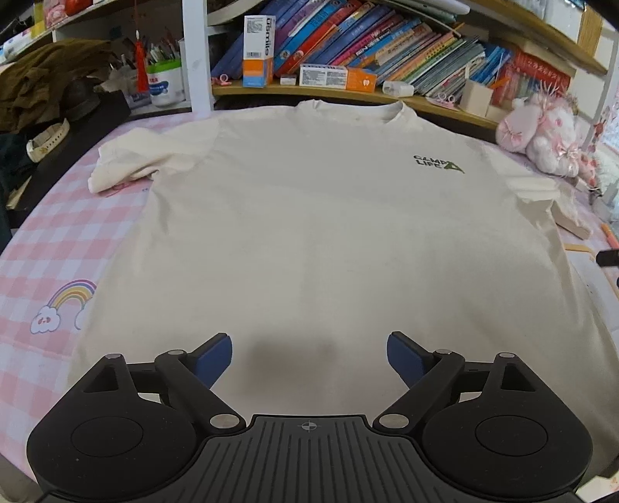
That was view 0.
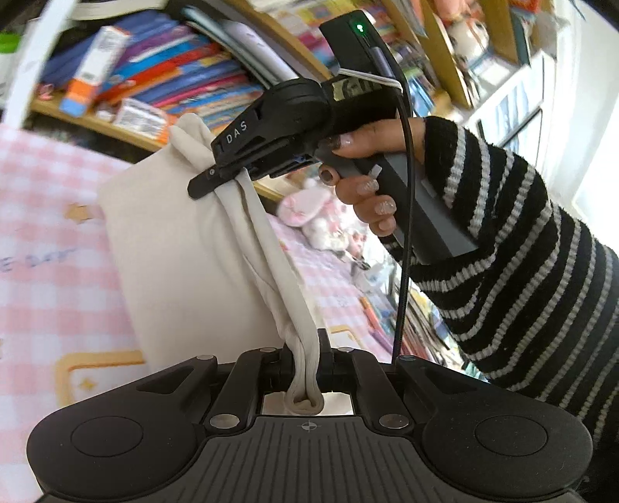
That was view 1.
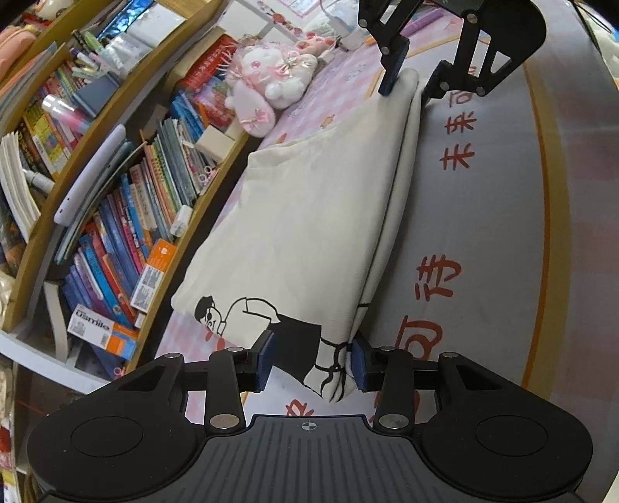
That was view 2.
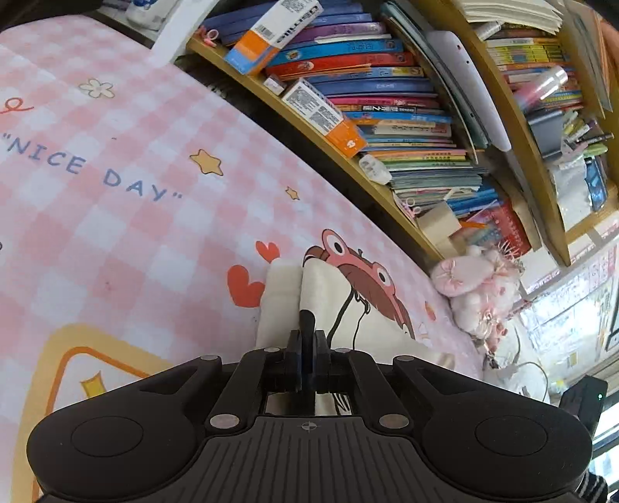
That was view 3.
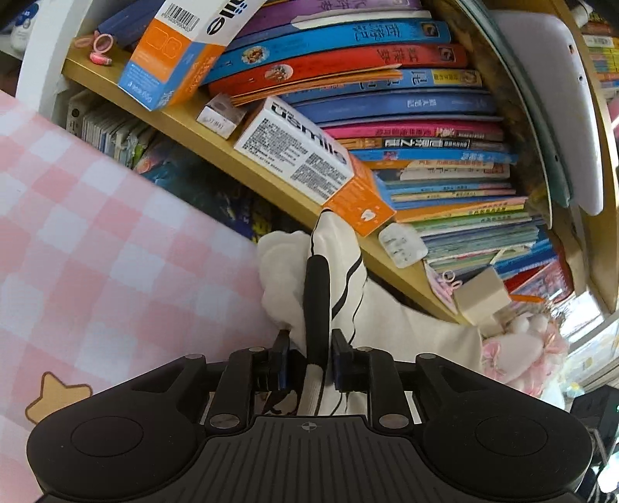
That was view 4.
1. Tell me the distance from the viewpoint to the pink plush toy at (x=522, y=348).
34.6 cm
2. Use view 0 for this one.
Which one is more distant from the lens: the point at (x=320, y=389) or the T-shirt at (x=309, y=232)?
The T-shirt at (x=309, y=232)
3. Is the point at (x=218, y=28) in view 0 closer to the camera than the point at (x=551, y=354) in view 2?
Nope
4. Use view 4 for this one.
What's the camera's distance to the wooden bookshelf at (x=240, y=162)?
19.2 cm
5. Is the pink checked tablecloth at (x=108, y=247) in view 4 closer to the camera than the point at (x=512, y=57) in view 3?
Yep
